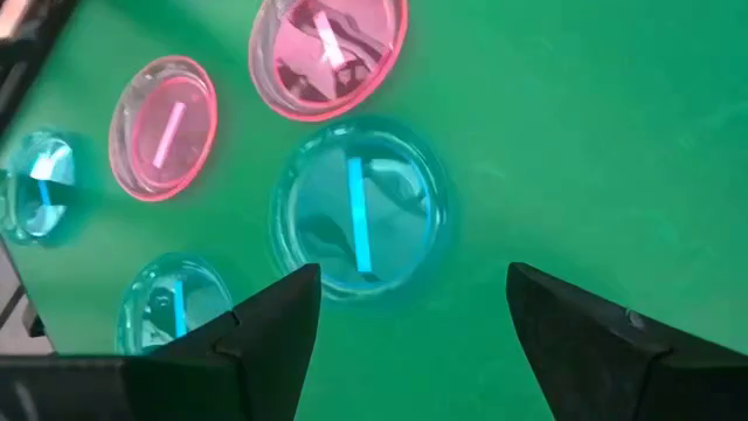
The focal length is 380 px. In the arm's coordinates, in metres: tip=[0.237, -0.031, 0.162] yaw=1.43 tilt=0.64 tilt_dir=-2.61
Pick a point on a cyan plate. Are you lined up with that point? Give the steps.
Cyan plate: at (355, 211)
Going straight down, the gripper lands at: (493, 267)
Offset right in the image ≈ -0.107 m
Offset up in the image ≈ 0.044 m
Image right, in the arm's axes = (cos(yaw), sin(yaw)) = (cos(1.43), sin(1.43)) = (0.140, 0.990)
Image up, in the arm's axes = (-sin(yaw), cos(yaw)) = (-0.990, 0.140)
Move = offset right × image right + offset up × image up = -0.107 × (0.140, 0.990) + 0.044 × (-0.990, 0.140) = (-0.059, -0.100) m
New position = tip + move = (0.237, -0.031) + (-0.059, -0.100) = (0.178, -0.131) m
Distance to move = √((-0.059)² + (-0.100)²) = 0.116 m
Lined up (within 0.02 m)? 0.116 ≥ 0.02, so no
